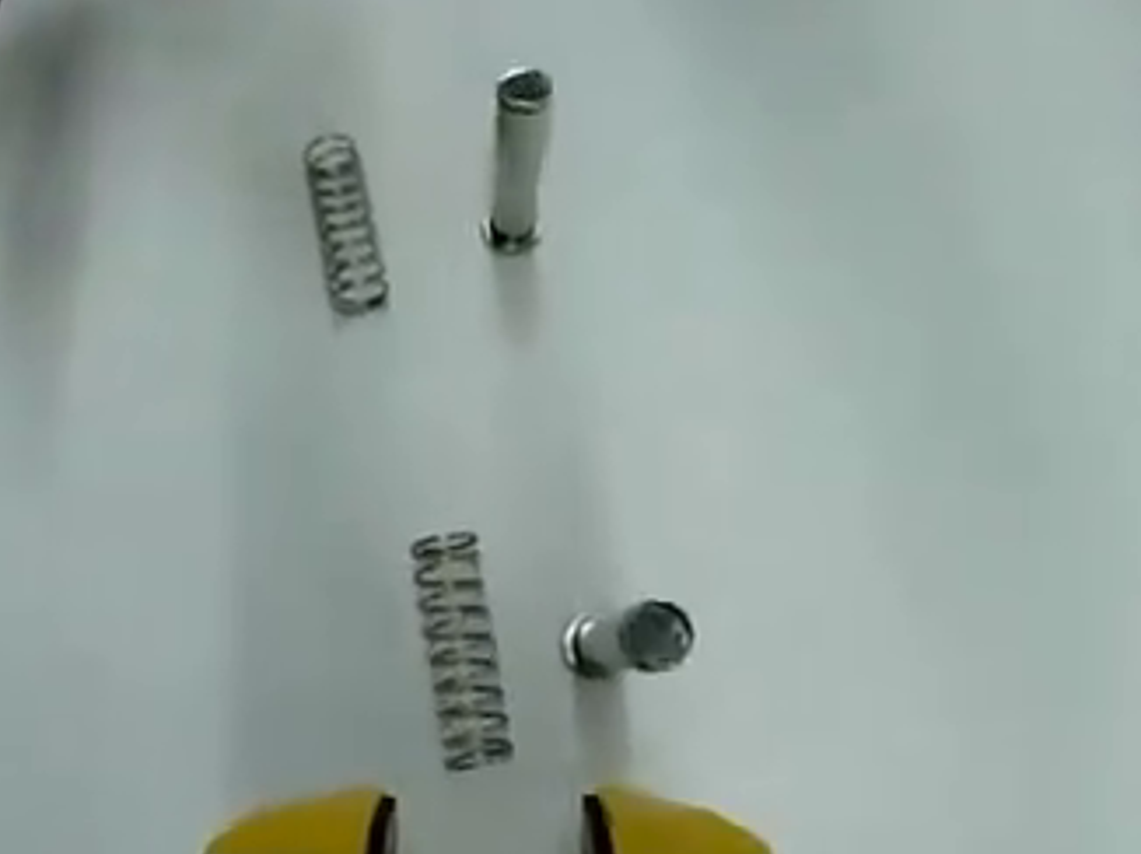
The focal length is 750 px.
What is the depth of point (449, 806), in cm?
15.4
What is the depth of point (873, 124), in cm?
20.7
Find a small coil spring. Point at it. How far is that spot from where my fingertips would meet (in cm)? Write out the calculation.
Where the fingertips would meet: pixel (485, 819), depth ≈ 12.5 cm
Small coil spring: pixel (446, 561), depth ≈ 16.8 cm
Forward = object depth - fingertip depth = 16.8 - 12.5 = 4.3 cm
Right of the fingertips ≈ -0.8 cm
Down from the fingertips ≈ -4.3 cm
Distance = √(forward² + right² + down²) = √(4.3² + (-0.8)² + (-4.3)²) = 6.1 cm
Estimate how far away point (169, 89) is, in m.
0.209
